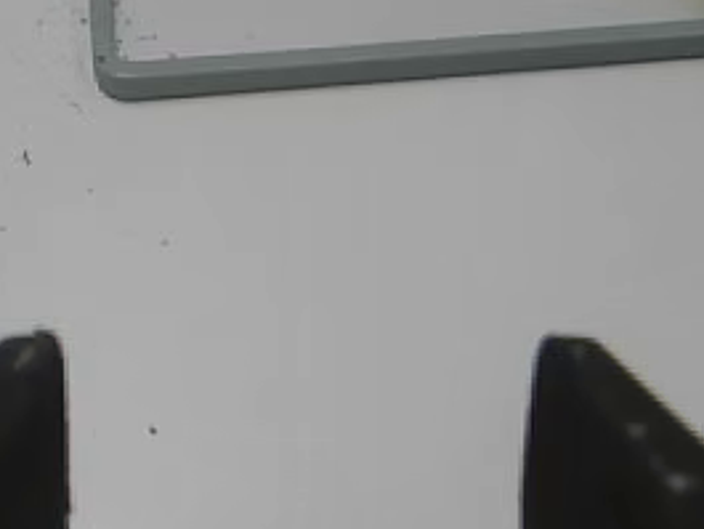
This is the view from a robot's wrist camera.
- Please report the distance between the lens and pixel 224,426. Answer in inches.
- 14.2 inches
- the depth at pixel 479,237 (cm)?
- 39.5 centimetres
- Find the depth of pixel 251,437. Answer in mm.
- 358 millimetres
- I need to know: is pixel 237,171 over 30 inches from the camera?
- no
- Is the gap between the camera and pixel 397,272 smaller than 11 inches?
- no
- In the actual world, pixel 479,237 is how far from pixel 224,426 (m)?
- 0.096 metres
